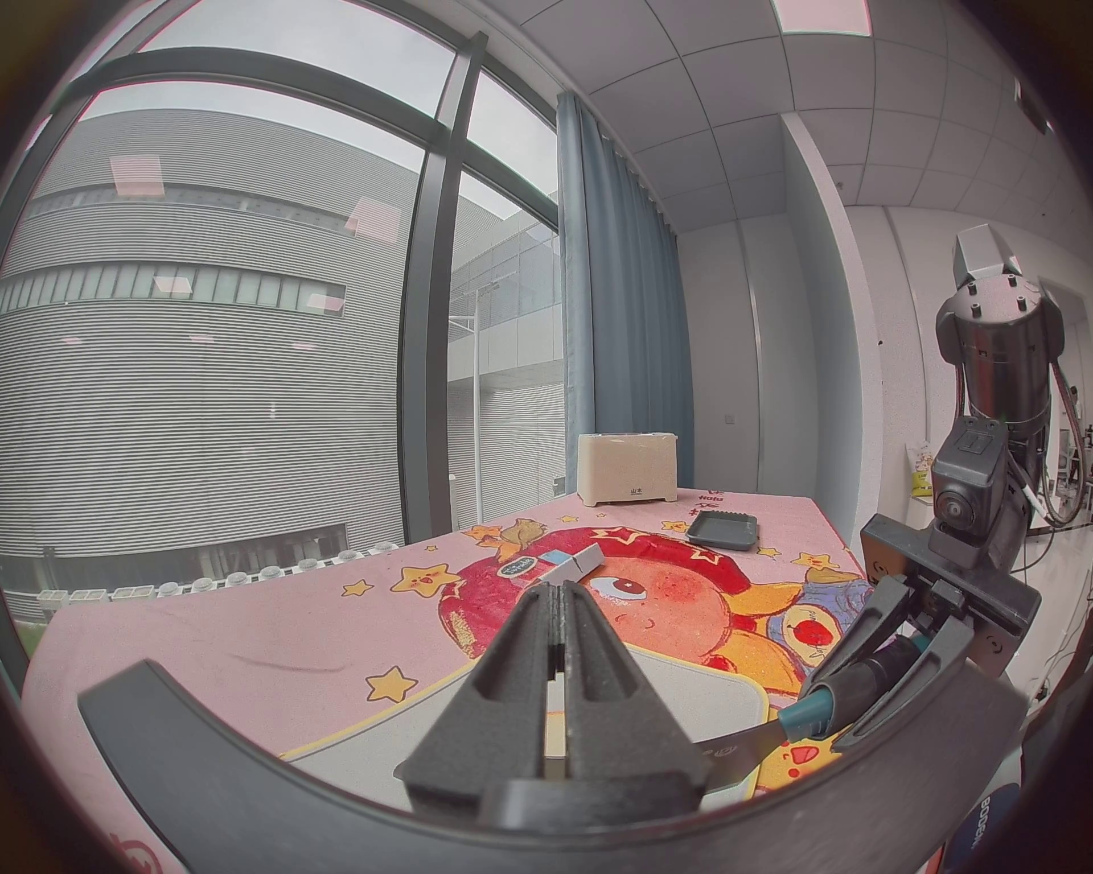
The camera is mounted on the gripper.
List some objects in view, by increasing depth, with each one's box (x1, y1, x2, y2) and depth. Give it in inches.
1. small white box: [538, 558, 582, 586], 12.5 in
2. small white box: [574, 544, 605, 577], 13.9 in
3. black tray: [686, 510, 758, 551], 17.1 in
4. small white box: [577, 433, 677, 506], 25.9 in
5. blue curtain: [557, 93, 694, 491], 46.3 in

